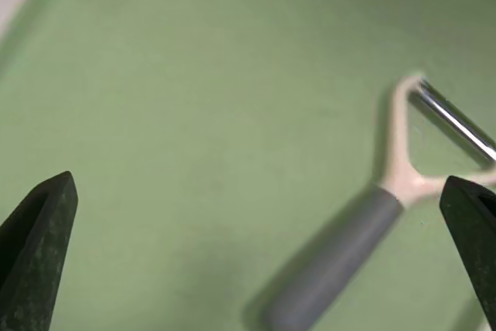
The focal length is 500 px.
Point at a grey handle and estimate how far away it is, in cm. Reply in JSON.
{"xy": [300, 303], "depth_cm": 22.1}
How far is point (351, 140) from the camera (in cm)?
24.6
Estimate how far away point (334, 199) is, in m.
0.244
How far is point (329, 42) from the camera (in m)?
0.250
